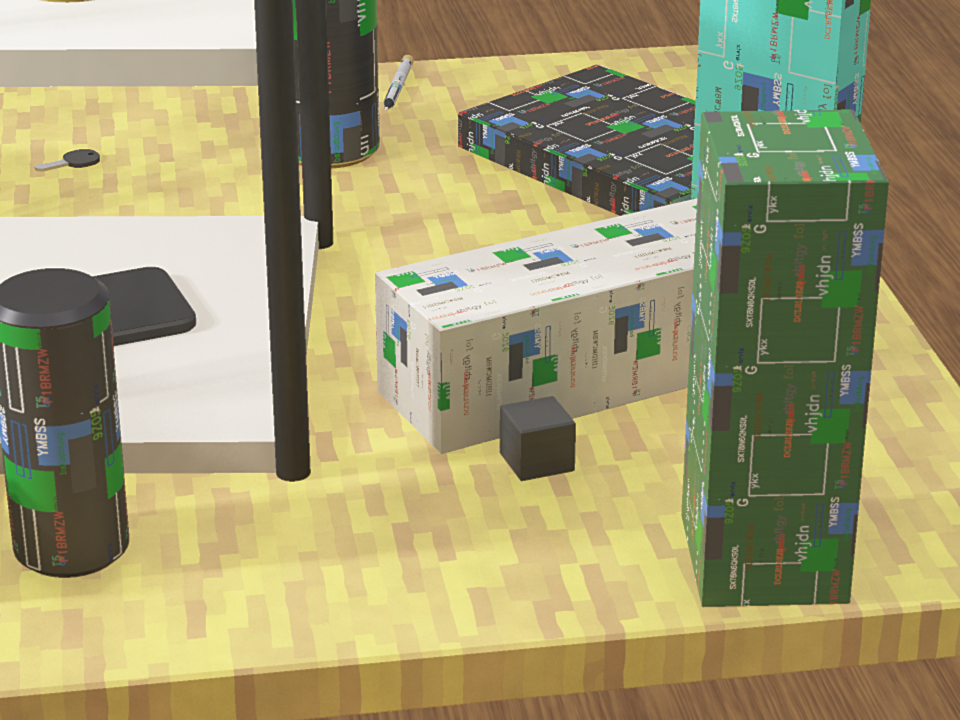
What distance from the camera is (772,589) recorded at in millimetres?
1027

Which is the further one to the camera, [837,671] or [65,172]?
[837,671]

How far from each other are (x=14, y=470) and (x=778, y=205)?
14.02 inches

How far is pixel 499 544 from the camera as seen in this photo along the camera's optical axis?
42.37 inches

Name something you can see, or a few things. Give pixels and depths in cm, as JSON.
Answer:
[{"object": "cube", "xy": [537, 438], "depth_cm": 111.6}, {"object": "book", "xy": [591, 138], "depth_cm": 144.1}]

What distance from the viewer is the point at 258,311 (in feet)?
4.087

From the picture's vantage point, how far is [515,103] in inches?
58.73

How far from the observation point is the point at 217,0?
1084mm

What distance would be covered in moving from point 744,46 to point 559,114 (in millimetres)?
205

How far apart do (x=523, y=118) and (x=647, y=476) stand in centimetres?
40.2

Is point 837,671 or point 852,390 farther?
point 837,671

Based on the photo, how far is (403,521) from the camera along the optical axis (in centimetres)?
109.4

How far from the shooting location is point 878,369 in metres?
1.226

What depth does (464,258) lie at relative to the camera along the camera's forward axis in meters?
1.184

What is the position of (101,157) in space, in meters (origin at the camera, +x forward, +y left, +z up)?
(1.473, 0.240, 0.128)

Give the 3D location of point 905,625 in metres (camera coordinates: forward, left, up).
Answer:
(1.034, -0.189, -0.118)

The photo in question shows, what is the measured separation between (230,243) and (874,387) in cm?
37.3

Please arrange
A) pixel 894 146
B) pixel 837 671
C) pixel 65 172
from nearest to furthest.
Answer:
pixel 65 172 → pixel 837 671 → pixel 894 146
